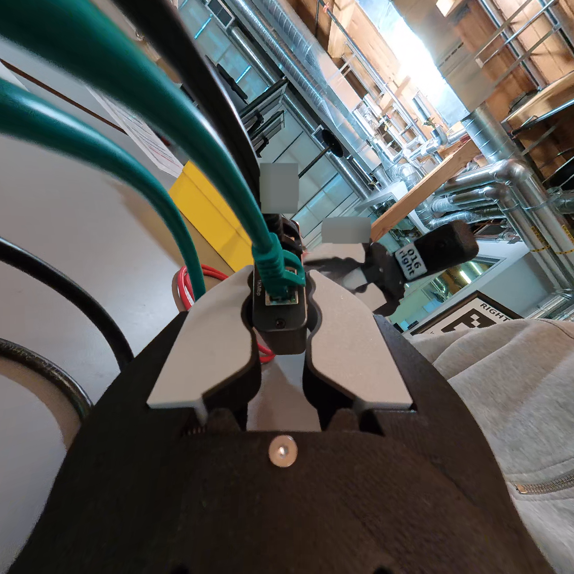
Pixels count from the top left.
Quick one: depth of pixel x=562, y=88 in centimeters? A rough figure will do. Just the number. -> 191
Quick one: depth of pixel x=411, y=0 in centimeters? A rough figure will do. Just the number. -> 196
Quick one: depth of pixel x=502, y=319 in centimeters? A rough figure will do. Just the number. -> 83
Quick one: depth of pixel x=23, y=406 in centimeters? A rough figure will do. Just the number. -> 10
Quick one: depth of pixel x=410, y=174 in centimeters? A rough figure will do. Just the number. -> 371
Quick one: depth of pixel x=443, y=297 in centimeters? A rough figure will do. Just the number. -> 452
